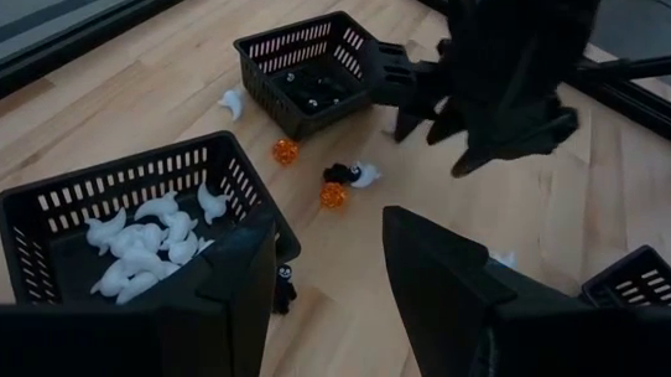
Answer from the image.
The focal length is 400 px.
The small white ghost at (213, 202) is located 22.0 cm from the end effector's fingertips.
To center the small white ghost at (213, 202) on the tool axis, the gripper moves 8.1 cm left and 8.5 cm down.
